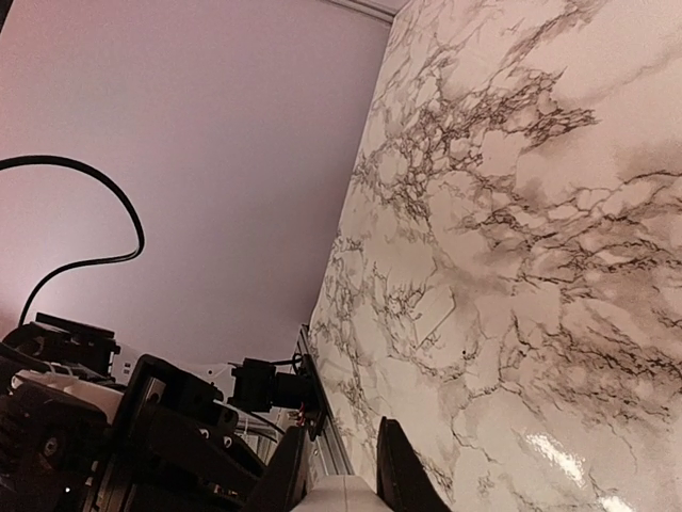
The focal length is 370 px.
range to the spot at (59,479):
3 inches
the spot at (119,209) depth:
27 inches
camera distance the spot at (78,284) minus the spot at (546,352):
20 inches
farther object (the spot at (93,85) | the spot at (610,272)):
the spot at (93,85)
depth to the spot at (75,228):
26 inches
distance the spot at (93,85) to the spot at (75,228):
12 inches
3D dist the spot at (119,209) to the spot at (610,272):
31 inches
